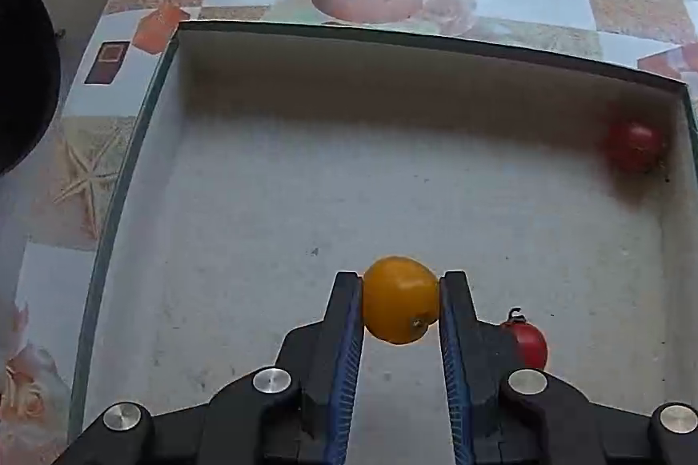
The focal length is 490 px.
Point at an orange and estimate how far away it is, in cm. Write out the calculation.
Pixel: (399, 290)
Edge pixels: (400, 257), (400, 344)
Span in the image = 344 - 257 = 87 px
Physical span: about 2.2 cm
Distance from the camera = focal length * physical span / span in the image = 490 * 2.2 / 87 = 12.4 cm
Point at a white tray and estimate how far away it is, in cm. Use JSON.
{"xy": [292, 156], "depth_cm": 19.2}
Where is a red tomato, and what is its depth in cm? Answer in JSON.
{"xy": [635, 145], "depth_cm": 18.4}
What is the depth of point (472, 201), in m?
0.188
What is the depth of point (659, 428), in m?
0.064
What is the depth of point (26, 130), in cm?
47.0
